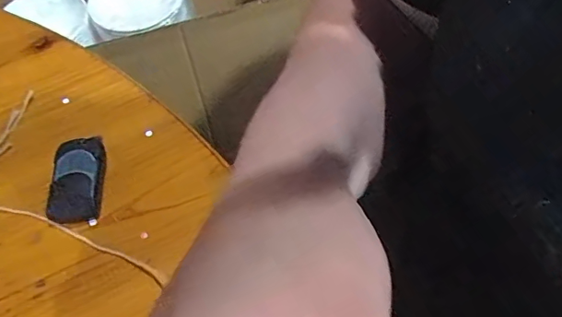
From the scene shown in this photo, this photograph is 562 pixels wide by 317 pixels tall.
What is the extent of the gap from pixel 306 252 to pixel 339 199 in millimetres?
26

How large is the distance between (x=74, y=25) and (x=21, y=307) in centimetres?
70.8

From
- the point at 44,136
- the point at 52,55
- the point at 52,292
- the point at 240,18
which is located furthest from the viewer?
the point at 240,18

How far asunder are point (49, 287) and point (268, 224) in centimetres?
21.9

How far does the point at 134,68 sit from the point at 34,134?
0.184 meters

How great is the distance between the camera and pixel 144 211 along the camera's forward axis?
359mm

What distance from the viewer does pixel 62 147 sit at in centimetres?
37.3

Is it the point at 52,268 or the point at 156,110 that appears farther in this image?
the point at 156,110

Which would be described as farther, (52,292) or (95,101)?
(95,101)

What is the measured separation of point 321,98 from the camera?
0.927ft

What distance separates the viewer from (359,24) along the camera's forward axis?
31.1 cm

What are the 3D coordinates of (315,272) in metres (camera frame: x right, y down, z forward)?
(0.011, 0.037, 0.170)

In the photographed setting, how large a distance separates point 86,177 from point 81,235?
4.0 centimetres

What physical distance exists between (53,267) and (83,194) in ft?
0.168

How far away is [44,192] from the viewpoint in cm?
36.7

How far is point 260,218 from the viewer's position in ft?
0.596

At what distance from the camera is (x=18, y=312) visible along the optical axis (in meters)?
0.327

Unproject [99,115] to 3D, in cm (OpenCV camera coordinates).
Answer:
(-14.0, -3.3, 40.2)

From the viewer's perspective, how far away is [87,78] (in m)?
0.424

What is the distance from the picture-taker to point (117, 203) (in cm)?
36.2

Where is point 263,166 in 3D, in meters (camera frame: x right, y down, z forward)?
(-0.007, 0.003, 0.200)

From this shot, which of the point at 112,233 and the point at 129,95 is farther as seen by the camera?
the point at 129,95

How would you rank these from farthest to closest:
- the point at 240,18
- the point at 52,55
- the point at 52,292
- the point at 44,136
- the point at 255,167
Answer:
the point at 240,18 → the point at 52,55 → the point at 44,136 → the point at 52,292 → the point at 255,167
